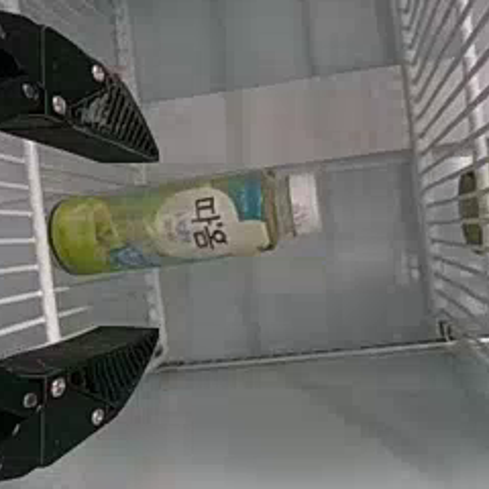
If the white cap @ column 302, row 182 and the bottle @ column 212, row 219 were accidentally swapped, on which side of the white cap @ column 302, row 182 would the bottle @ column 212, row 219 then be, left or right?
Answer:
right
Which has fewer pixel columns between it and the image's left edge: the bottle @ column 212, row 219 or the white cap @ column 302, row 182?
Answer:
the bottle
